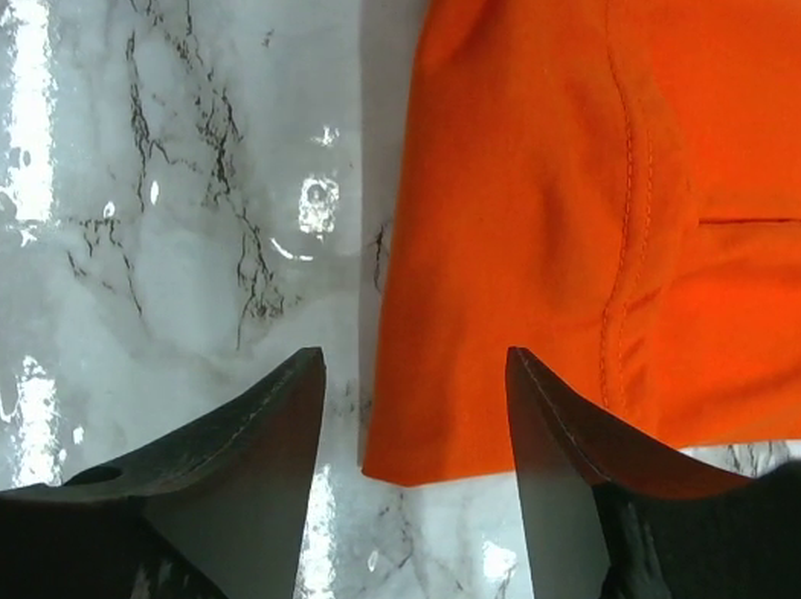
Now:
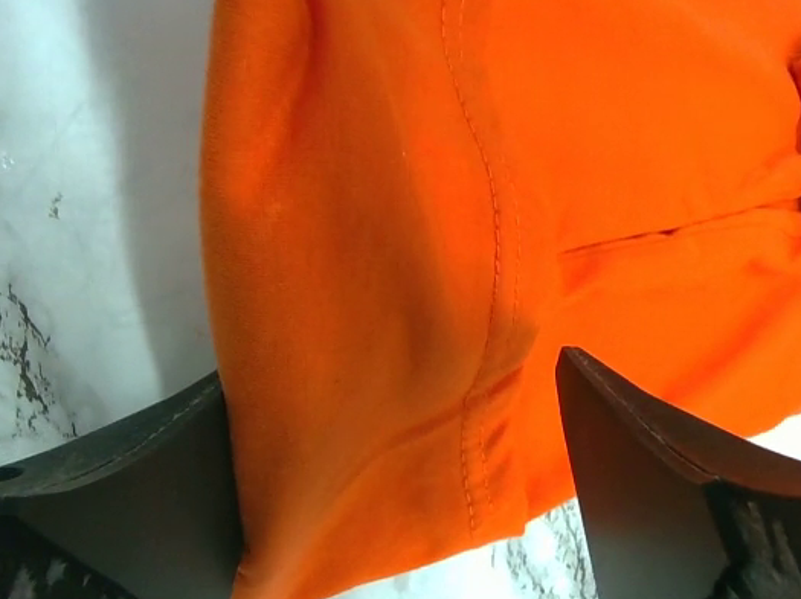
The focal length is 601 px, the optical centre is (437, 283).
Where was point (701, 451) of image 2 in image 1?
on the gripper
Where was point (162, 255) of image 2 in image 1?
[336, 96]
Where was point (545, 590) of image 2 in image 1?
hidden
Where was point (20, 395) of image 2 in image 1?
[213, 174]
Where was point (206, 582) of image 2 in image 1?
on the gripper
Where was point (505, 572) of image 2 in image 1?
hidden
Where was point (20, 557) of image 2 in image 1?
on the gripper
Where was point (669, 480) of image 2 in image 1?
on the gripper
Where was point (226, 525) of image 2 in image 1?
on the gripper
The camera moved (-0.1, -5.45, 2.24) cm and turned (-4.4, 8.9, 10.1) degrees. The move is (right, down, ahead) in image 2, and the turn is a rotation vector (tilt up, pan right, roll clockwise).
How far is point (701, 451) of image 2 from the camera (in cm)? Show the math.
In image 1: it moves with the camera, so can't triangulate
Estimated depth: about 8.3 cm
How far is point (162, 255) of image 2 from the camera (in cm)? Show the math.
In image 1: (336, 96)
Lens distortion: small
Corrected for the turn = (336, 96) rotated by (4.4, -8.9, -10.1) degrees = (194, 65)
Parallax in y = 65 - 255 = -190 px
Pixels from centre = 65 - 283 = -218 px
Depth = (focal length * move down - pixels from centre * move ahead) / parallax = (601 * (-5.45) - (-218) * 2.24) / (-190) = (-3275.45 - (-488.32)) / (-190) = -2787.13 / (-190) = 14.7 cm
